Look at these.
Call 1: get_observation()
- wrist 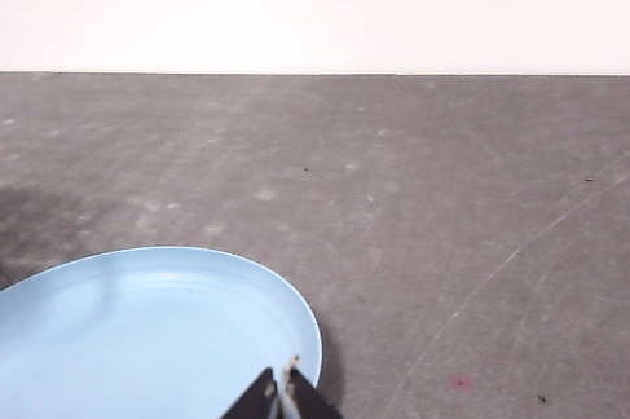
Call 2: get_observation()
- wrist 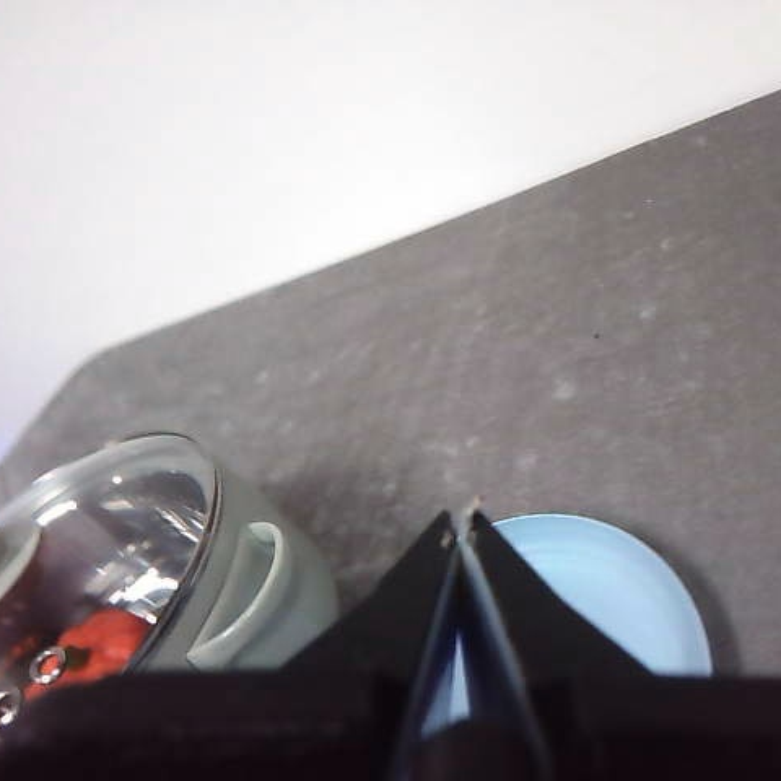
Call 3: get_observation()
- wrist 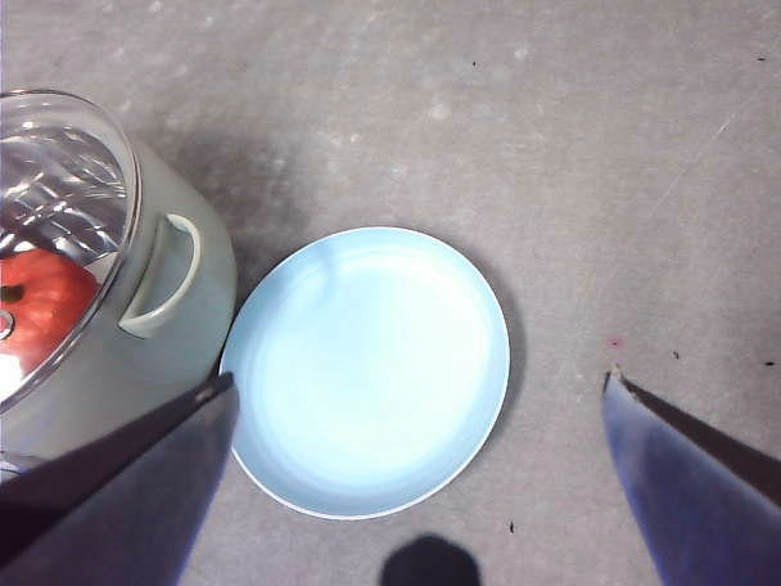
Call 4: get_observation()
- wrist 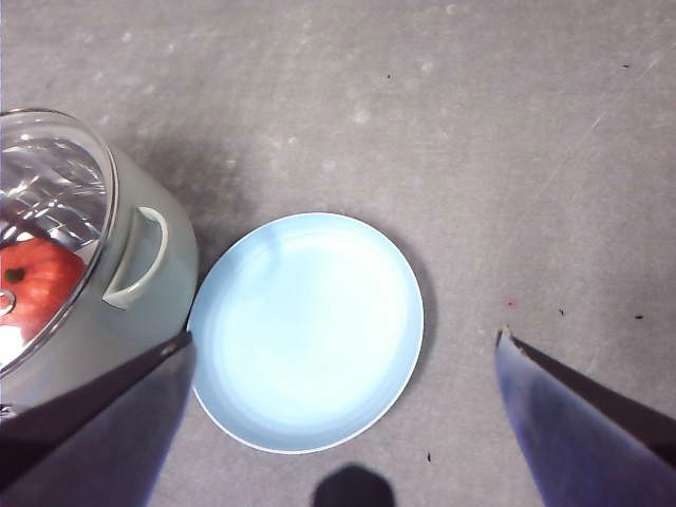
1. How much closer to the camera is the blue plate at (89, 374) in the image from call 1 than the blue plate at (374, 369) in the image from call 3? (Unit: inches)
3.8
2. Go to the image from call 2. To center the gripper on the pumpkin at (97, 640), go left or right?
left
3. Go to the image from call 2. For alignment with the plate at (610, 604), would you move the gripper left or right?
right
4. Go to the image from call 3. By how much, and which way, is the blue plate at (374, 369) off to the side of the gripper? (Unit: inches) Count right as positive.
-1.3
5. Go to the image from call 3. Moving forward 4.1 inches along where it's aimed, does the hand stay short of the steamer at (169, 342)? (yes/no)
yes
